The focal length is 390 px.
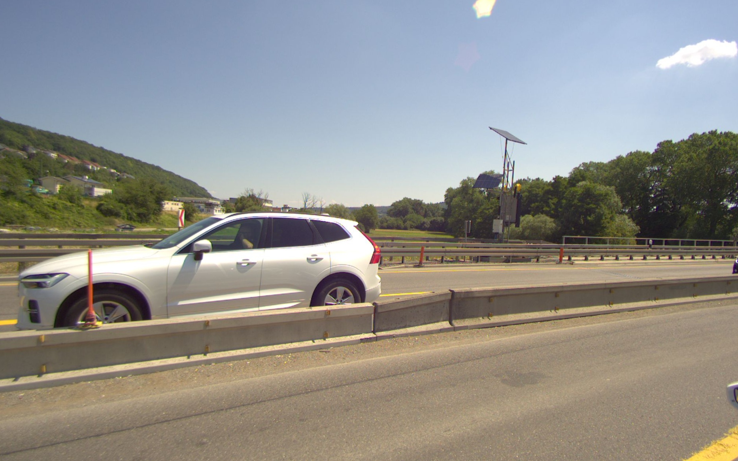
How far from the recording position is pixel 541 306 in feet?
21.5

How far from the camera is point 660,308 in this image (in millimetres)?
7609

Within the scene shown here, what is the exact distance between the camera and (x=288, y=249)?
17.7 ft

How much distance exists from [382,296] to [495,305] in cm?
173

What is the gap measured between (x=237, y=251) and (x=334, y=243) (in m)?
1.47

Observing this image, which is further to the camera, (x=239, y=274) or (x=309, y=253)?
(x=309, y=253)

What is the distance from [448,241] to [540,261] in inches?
185

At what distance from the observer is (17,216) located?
254 feet

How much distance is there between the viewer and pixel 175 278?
181 inches

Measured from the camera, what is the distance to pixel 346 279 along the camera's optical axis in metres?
5.78

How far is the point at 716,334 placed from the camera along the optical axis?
19.1 feet

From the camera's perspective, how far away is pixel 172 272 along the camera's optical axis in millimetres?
4576

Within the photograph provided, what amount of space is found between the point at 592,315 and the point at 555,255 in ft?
49.5

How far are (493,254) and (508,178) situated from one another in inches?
146

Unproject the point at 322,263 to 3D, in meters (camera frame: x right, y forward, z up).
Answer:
(-0.67, 5.58, -0.46)

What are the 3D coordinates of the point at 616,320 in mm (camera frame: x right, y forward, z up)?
(4148, 6527, -1455)

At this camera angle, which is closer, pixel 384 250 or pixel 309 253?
pixel 309 253

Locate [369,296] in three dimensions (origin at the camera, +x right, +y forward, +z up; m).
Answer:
(0.01, 6.01, -0.97)

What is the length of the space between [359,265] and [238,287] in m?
1.76

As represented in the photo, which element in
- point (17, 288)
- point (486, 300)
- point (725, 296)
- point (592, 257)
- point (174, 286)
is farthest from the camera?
point (592, 257)

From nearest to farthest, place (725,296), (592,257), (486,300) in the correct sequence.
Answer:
(486,300) < (725,296) < (592,257)

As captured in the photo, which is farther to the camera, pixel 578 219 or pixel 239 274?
pixel 578 219

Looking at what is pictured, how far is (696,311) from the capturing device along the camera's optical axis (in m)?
7.51
